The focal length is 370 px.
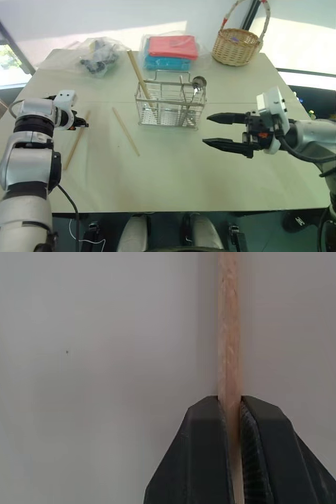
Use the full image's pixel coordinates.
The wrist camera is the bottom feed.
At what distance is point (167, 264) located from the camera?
10.2 centimetres

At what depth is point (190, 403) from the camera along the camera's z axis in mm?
102

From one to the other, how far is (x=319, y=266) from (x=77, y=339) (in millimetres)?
69

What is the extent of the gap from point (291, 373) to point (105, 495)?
0.062 m

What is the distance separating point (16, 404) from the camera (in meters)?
0.108

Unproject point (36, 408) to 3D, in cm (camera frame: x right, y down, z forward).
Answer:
(-3.7, 0.9, 10.7)

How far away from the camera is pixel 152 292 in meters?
0.102

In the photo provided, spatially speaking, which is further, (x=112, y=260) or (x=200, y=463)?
(x=112, y=260)

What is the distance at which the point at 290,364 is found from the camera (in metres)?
0.099

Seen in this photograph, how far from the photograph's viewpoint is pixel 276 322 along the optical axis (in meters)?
0.099

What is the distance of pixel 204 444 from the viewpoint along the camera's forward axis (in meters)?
0.071

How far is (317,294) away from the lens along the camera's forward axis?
99 millimetres

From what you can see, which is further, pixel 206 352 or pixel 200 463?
pixel 206 352

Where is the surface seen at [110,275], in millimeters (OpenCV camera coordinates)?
(-16, -28, 104)

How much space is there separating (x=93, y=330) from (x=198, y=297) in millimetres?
30

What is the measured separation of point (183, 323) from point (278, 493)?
5.5cm
